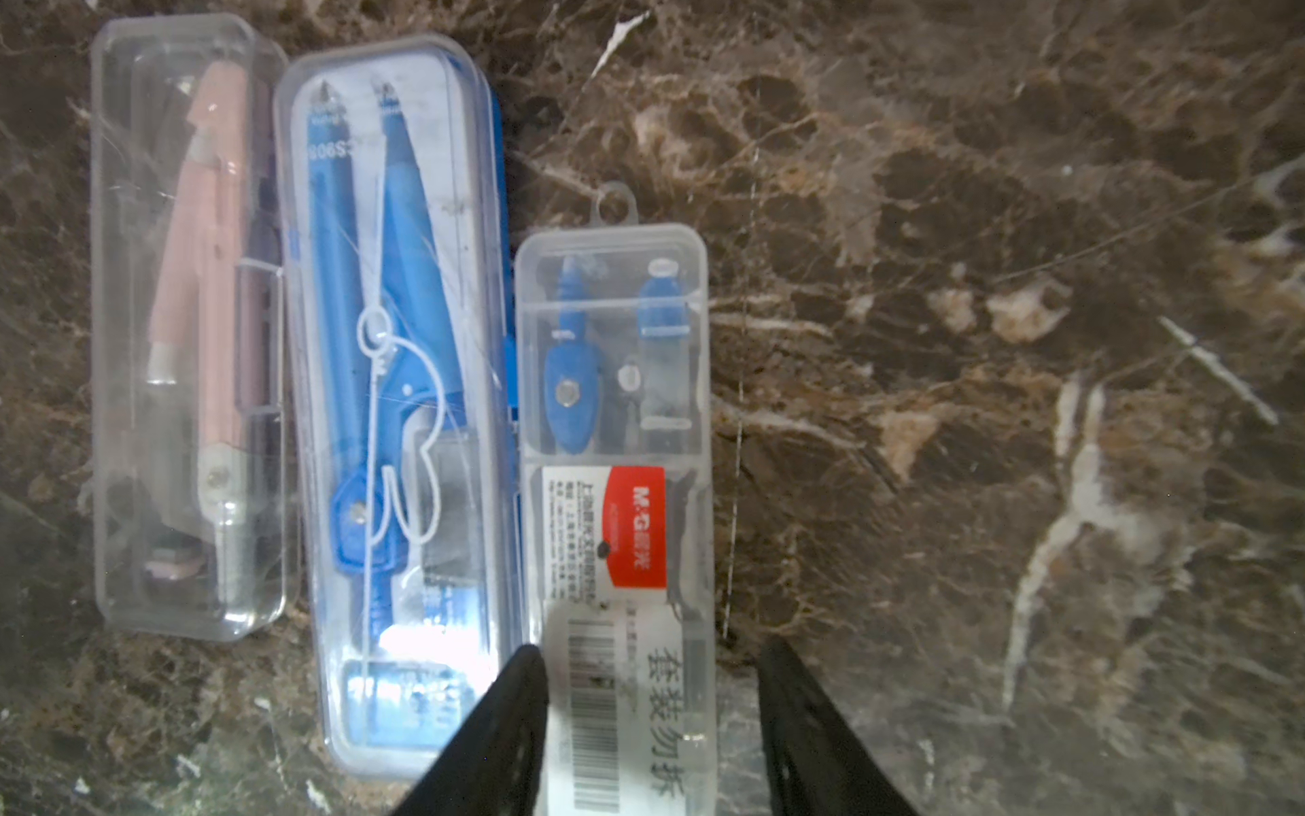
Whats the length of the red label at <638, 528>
I'd say 2.3 centimeters.
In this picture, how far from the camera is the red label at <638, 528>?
9.4 centimeters, roughly.
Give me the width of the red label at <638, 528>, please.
The red label at <638, 528>: about 1.3 centimeters.
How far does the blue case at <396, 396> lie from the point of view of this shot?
Looks like 10.3 centimeters.
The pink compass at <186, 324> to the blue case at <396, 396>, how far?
I'd say 6.3 centimeters.
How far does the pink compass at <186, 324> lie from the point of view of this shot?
Roughly 11.5 centimeters from the viewpoint.
